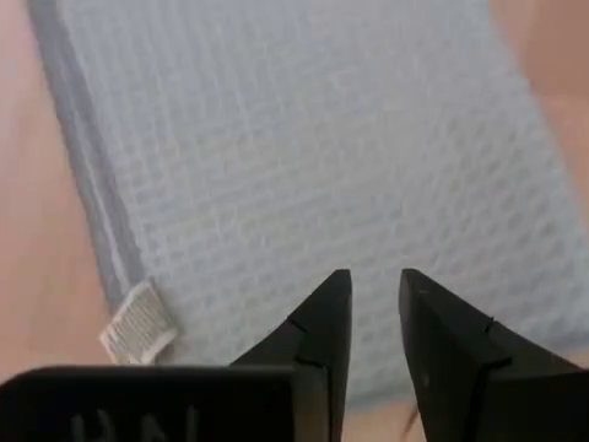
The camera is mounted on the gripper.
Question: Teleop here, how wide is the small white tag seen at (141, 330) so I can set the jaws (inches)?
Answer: About 1.2 in across.

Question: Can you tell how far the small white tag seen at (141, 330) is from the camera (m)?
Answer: Roughly 0.158 m.

